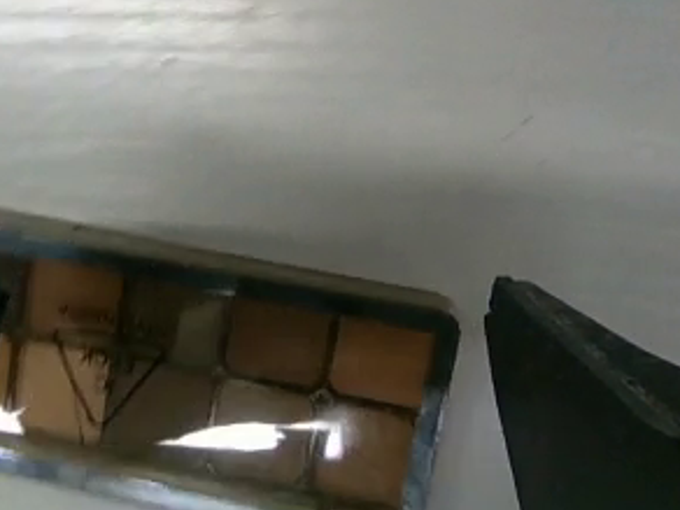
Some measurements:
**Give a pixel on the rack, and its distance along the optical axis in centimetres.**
The camera can't see the rack from here.

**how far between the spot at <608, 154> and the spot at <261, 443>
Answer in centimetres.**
The 3D distance between the spot at <608, 154> and the spot at <261, 443> comes to 8.8 cm.

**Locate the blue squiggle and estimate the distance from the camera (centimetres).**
This image doesn't seem to have a blue squiggle in it.

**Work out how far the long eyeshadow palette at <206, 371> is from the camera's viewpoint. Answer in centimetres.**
From where the picture was taken, the long eyeshadow palette at <206, 371> is about 18.4 cm away.

